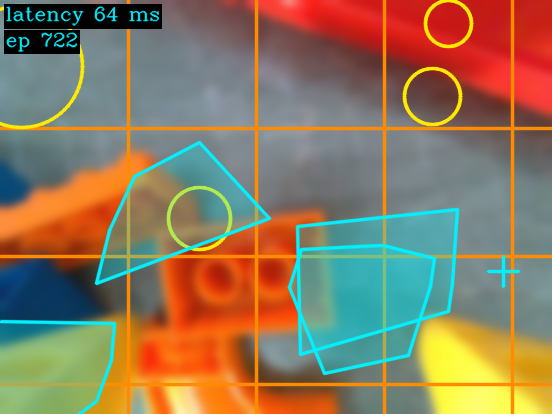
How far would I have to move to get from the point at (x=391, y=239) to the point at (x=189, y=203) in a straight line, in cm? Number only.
6.8

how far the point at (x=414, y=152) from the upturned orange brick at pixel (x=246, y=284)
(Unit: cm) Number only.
6.8

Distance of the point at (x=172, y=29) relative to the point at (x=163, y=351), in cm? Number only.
10.7

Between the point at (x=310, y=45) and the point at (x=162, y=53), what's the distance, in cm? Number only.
5.2

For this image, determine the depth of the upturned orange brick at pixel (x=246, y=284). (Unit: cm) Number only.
10.0

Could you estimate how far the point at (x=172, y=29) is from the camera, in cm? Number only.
11.6

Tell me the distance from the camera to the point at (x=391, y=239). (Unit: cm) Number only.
11.2

